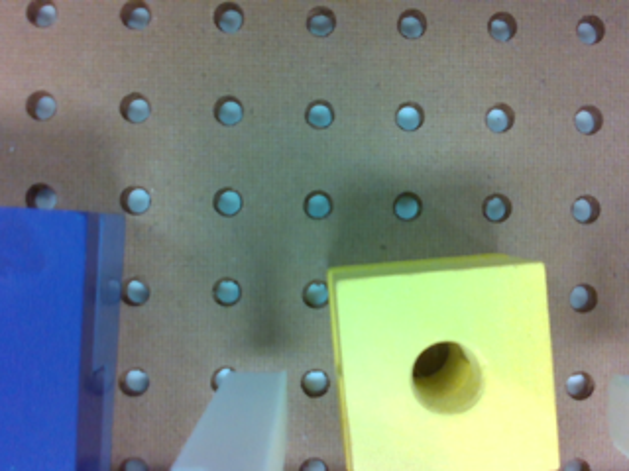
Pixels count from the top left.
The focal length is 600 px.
(1) What distance separates point x=539, y=177 from the camera? A rough figure will do. Reply in plain English.
Solution: The distance from the camera to point x=539, y=177 comes out to 172mm.
(2) closer one? point x=97, y=238 / point x=401, y=156
Reply in plain English.
Solution: Of point x=97, y=238 and point x=401, y=156, nearest the camera position is point x=97, y=238.
(3) How far does point x=171, y=103 lie from the point of view of this shot? A rough figure will do. Reply in plain English.
Solution: Point x=171, y=103 is at a depth of 167mm.
(4) In the actual world, point x=118, y=409 is how far from point x=413, y=69? A rough figure will do. Reply in plain English.
Solution: From point x=118, y=409 to point x=413, y=69 it is 125mm.
